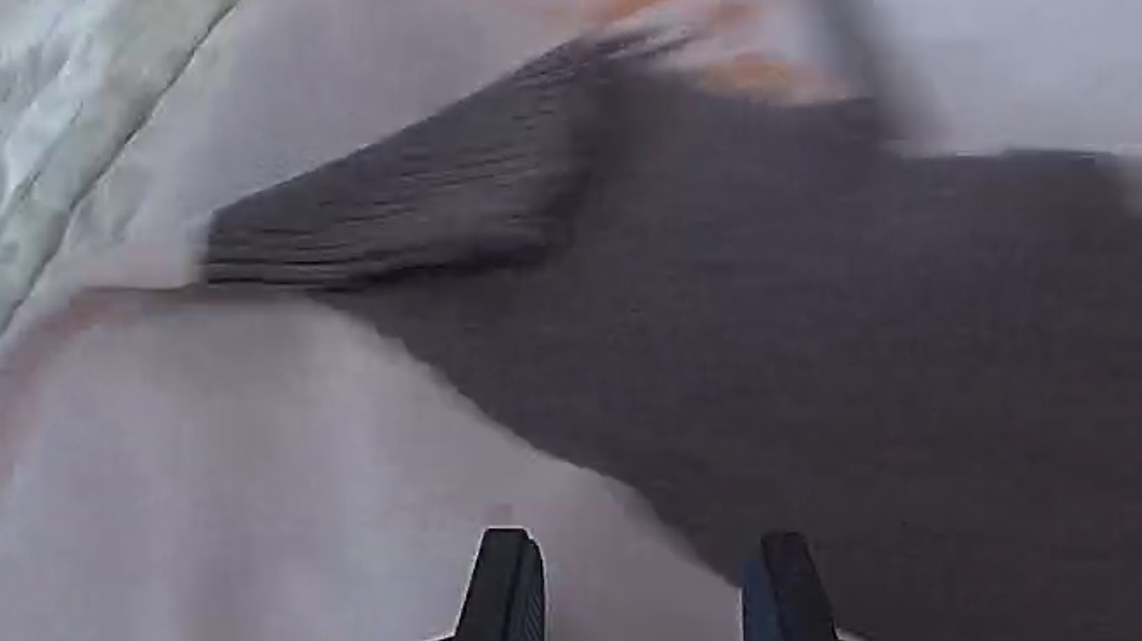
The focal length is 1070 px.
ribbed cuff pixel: column 409, row 184
